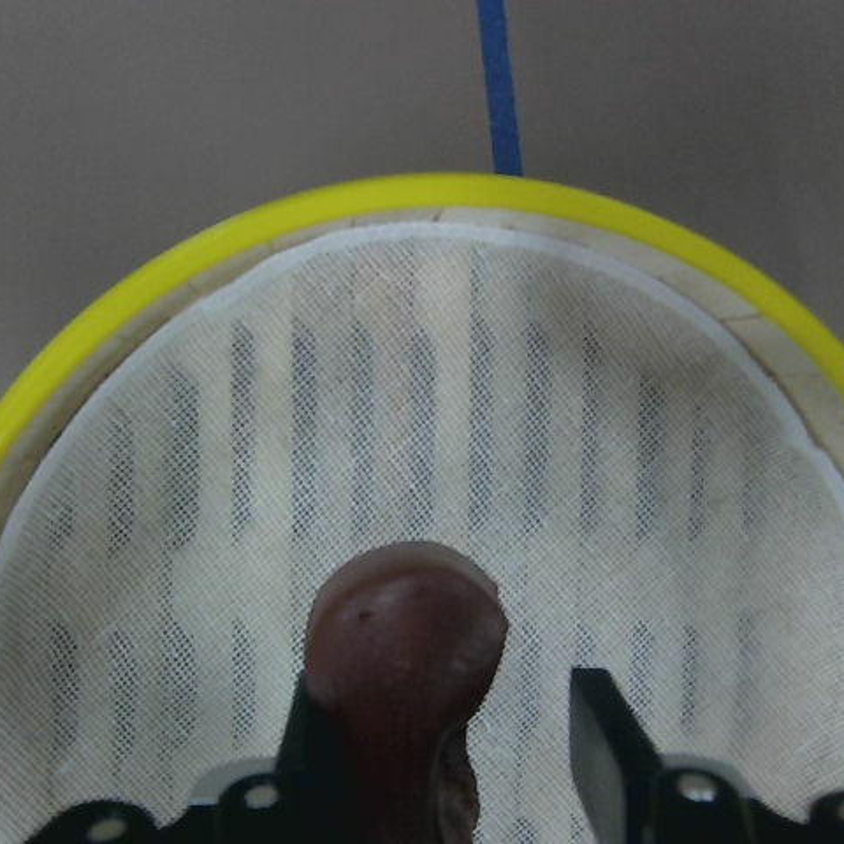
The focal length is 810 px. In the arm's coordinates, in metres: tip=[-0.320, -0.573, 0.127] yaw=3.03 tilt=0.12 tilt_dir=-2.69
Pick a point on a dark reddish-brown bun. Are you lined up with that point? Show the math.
Dark reddish-brown bun: pixel (407, 642)
Going straight down, the gripper lands at: (452, 716)
Gap right in the picture: about -0.012 m
Gap up in the picture: about 0.023 m
Picture right, in the arm's axes = (cos(yaw), sin(yaw)) = (cos(3.03), sin(3.03)) = (-0.994, 0.111)
Picture up, in the arm's axes = (-sin(yaw), cos(yaw)) = (-0.111, -0.994)
Move = gap right * picture right + gap up * picture up = -0.012 * (-0.994, 0.111) + 0.023 * (-0.111, -0.994) = (0.009, -0.024) m
Goal = tip + move = (-0.320, -0.573) + (0.009, -0.024) = (-0.311, -0.597) m
Length of the move = sqrt(0.009^2 + (-0.024)^2) = 0.026 m
Lined up (within 0.02 m)? 0.026 >= 0.02, so no
